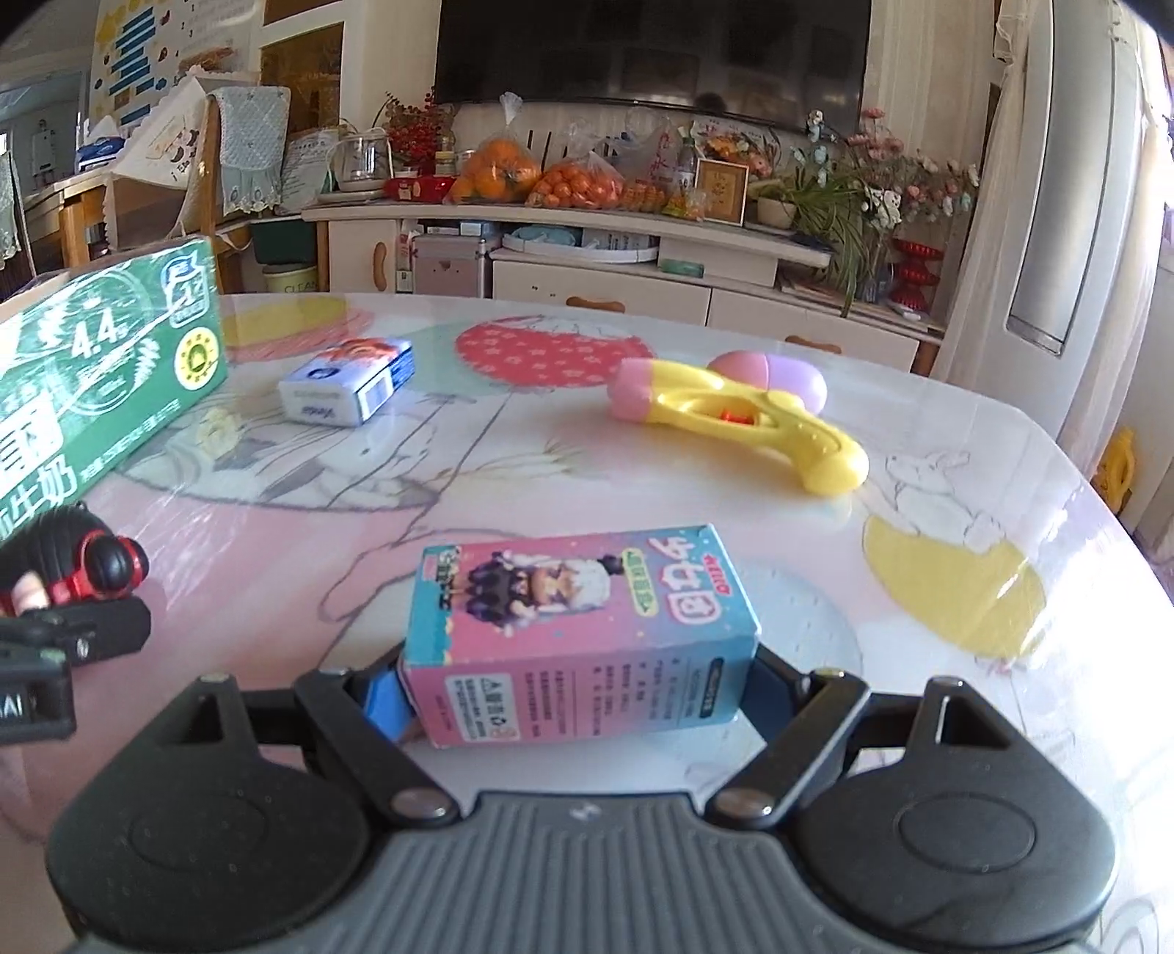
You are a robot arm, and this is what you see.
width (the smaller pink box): 2 in
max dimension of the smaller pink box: 3 in
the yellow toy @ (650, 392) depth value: 10 in
